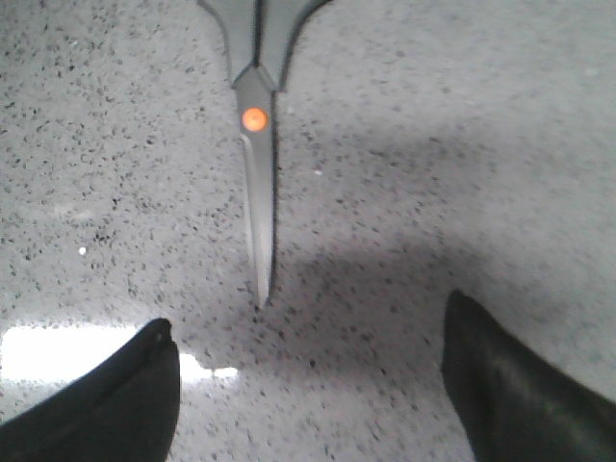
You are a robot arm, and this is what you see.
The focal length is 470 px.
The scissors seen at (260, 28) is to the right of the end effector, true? no
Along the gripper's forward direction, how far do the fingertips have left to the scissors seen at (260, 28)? 5.2 inches
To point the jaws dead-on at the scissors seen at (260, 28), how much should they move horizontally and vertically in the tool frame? 0.9 inches to the left; 3.0 inches up
